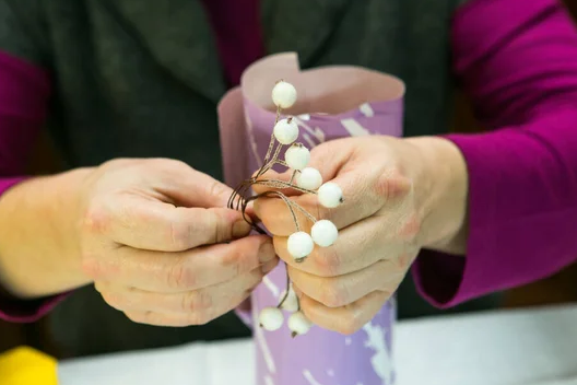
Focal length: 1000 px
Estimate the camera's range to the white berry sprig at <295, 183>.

Its depth is about 0.514 meters.

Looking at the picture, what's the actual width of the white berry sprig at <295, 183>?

I'd put it at 0.056 meters.

